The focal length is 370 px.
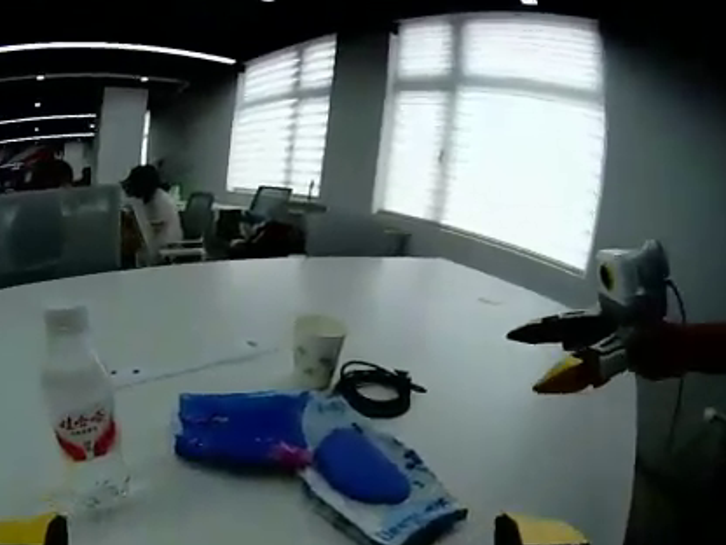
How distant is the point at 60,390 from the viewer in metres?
0.178

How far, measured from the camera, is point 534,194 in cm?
208.6

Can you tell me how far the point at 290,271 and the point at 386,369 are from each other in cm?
50.2

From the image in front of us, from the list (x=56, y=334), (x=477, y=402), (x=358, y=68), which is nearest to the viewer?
(x=56, y=334)

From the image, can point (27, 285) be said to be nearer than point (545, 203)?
Yes

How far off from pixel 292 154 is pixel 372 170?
3.536ft

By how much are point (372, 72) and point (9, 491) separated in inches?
126.87

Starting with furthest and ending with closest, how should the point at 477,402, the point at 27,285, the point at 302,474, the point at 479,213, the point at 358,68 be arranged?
the point at 358,68, the point at 479,213, the point at 27,285, the point at 477,402, the point at 302,474

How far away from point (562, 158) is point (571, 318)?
199.1 centimetres

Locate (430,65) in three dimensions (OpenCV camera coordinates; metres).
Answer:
(0.558, -1.586, 2.473)

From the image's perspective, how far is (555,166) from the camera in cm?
196.8

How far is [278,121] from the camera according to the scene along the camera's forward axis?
363.3 centimetres

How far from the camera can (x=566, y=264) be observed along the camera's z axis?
6.469 ft

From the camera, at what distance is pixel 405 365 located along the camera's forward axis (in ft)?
1.803

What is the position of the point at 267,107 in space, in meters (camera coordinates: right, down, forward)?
(-0.967, -1.867, 3.726)

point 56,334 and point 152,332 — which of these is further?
point 152,332

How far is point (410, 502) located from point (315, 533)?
0.095m

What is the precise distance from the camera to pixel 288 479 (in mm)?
297

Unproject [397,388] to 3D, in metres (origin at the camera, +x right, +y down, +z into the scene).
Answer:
(0.049, 0.156, 0.486)

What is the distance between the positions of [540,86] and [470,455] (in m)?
2.354

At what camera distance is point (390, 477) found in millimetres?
310

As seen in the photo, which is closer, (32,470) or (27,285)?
(32,470)

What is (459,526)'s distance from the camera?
268 millimetres
